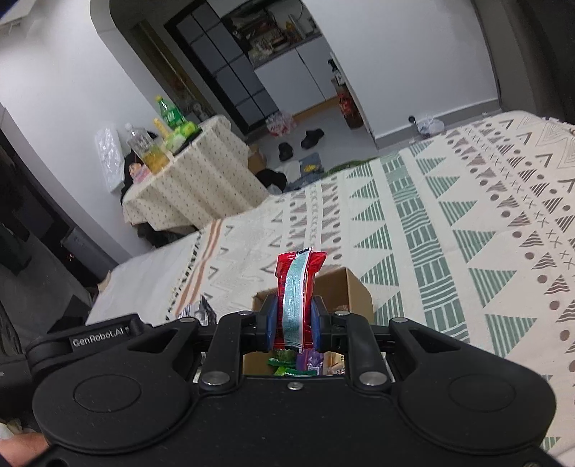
Tell me the distance from the camera to the spot at pixel column 285, row 163.
=> The spot at pixel column 285, row 163 sits about 206.0 centimeters away.
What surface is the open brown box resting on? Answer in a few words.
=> A table with a patterned cloth
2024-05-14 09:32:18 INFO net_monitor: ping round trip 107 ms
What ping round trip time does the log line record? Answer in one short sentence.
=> The log line records a ping round trip of 107 ms.
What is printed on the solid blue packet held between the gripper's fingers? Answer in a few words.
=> The packet is red and white, not blue
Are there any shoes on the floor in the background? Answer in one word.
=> Yes
